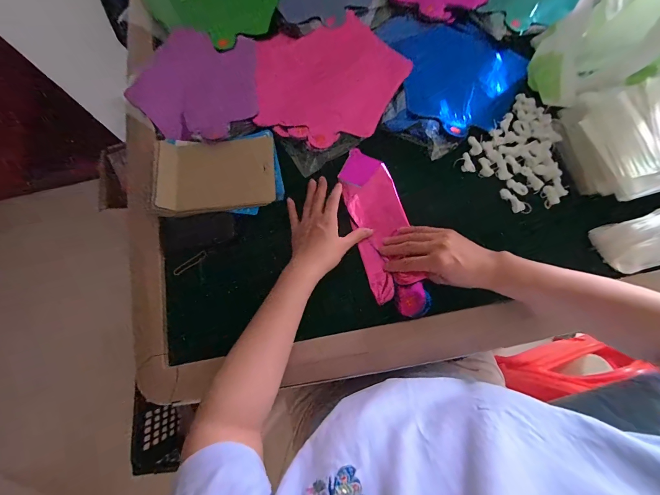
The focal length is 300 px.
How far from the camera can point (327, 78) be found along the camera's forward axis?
1.713ft

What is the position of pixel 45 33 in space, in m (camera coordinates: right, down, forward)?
(-0.474, -0.356, 0.499)

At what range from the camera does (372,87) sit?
1.661ft

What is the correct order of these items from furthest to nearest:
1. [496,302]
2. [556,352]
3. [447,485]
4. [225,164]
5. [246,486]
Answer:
[556,352] > [225,164] > [496,302] > [246,486] > [447,485]

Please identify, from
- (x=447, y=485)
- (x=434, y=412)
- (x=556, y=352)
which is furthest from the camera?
(x=556, y=352)

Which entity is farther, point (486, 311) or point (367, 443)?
point (486, 311)

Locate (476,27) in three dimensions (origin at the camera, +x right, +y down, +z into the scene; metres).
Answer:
(0.262, -0.395, 0.537)

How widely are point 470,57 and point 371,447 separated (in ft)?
1.962

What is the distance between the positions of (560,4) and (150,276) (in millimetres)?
874

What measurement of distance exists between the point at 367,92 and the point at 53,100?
437 millimetres

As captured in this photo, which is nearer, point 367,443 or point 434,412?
point 367,443

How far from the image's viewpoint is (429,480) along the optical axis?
0.217 metres

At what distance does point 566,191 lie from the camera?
0.454 m

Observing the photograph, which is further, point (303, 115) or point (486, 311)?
point (303, 115)

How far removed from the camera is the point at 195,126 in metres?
0.516

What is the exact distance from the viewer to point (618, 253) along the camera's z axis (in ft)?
1.351

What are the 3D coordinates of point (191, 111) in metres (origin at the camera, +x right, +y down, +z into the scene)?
(-0.247, -0.243, 0.533)

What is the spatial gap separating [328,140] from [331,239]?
18.4cm

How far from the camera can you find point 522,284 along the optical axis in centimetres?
37.9

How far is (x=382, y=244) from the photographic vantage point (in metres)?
0.452

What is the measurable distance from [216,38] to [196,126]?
0.637 feet

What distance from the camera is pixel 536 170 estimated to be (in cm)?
46.9

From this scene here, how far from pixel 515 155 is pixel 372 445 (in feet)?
1.514
